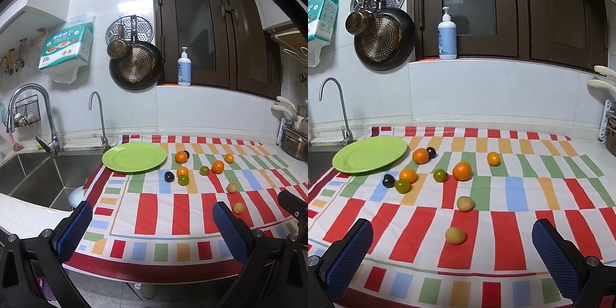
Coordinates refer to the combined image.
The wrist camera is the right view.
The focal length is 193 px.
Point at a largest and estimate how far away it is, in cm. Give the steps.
Position in the image: (462, 171)
Edges: (461, 161), (463, 181)
Size in the image = sqrt((463 - 461)^2 + (181 - 161)^2) = 20 px
Actual size ≈ 4.1 cm
Depth = focal length * actual size / size in the image = 193 * 4.1 / 20 = 39.6 cm
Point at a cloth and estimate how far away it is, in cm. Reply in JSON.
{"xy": [512, 229], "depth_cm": 28.3}
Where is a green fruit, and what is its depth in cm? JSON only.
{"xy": [402, 186], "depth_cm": 36.6}
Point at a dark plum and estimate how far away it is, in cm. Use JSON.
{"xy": [431, 152], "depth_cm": 49.1}
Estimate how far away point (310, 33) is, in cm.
40.1
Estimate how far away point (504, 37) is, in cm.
55.0
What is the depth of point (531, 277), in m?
0.203
